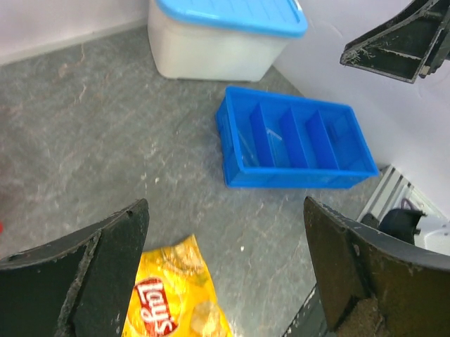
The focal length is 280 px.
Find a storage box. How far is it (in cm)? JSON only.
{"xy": [283, 140], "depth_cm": 66.5}
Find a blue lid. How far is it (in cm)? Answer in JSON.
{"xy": [280, 17], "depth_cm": 58.1}
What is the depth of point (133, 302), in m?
0.395
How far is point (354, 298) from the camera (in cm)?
9.1
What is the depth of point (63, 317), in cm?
7.2
